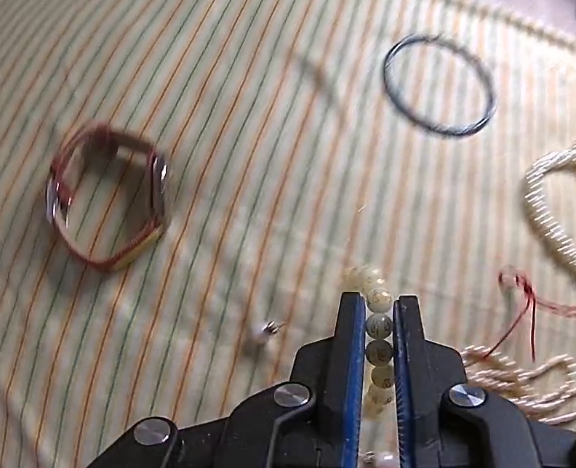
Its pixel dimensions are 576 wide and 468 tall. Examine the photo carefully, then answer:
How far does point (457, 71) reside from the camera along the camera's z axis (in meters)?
0.245

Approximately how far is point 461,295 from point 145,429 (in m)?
0.165

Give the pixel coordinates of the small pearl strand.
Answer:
(527, 378)

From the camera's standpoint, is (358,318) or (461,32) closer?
(358,318)

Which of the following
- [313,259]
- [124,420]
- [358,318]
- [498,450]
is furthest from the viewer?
[313,259]

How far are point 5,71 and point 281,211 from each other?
17.7cm

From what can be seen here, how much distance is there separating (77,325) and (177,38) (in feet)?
0.507

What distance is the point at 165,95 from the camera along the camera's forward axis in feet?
0.702

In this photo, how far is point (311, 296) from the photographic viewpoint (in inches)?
7.64

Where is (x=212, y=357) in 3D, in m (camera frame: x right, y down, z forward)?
(-0.033, 0.052, 0.183)

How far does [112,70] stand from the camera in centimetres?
21.3

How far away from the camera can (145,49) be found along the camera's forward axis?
8.66 inches

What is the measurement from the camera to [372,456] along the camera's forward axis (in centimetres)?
17.4

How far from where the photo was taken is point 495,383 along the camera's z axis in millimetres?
187

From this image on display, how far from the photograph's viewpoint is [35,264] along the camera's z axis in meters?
0.182

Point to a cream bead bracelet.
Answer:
(377, 354)

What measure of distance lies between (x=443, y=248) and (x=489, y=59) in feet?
0.451

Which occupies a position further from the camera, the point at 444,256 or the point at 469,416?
the point at 444,256

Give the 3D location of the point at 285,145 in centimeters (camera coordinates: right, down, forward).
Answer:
(-0.2, -4.2, 21.4)
